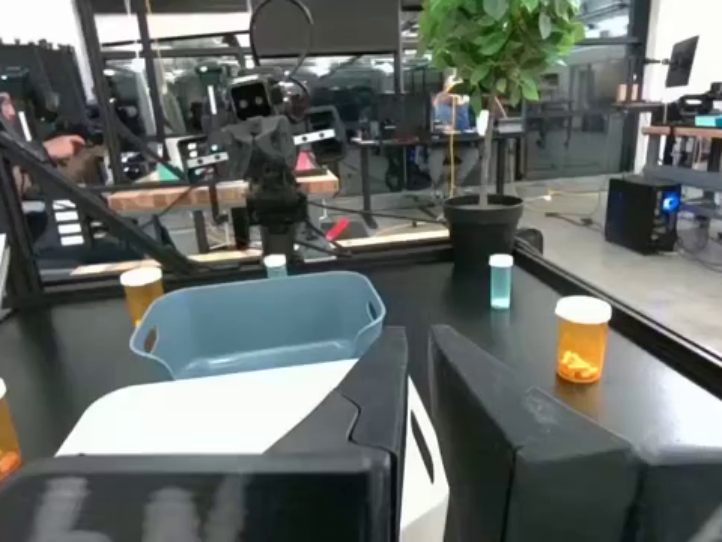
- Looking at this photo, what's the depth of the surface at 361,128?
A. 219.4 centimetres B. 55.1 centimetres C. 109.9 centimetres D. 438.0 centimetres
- D. 438.0 centimetres
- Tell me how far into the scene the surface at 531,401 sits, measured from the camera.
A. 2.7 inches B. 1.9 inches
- A. 2.7 inches
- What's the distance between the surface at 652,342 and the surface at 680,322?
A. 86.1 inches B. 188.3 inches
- A. 86.1 inches
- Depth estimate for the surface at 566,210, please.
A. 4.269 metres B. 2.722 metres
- A. 4.269 metres
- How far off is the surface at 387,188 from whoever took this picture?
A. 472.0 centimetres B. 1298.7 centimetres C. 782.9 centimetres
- A. 472.0 centimetres
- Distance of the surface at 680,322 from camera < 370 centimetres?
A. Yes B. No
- A. Yes
